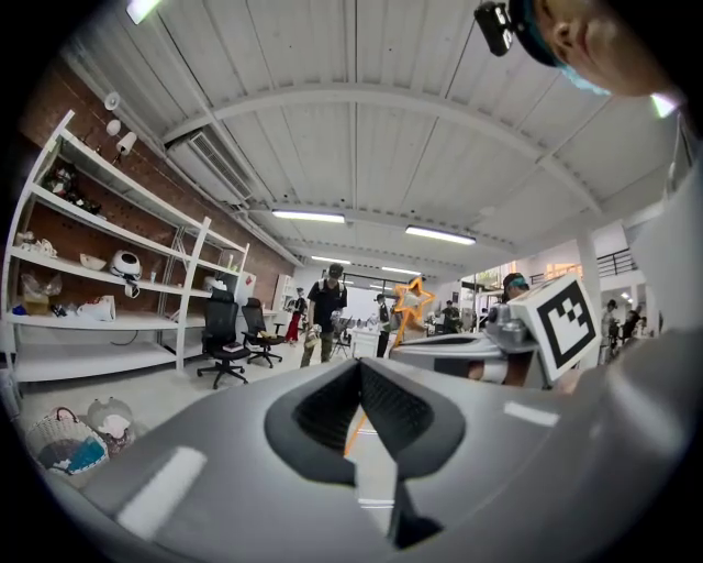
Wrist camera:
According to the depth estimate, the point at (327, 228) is 3.5 m from the camera.
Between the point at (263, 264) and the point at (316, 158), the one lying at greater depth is the point at (263, 264).
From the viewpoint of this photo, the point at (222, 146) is 1.3 m away.
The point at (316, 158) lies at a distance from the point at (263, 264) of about 3.2 m.
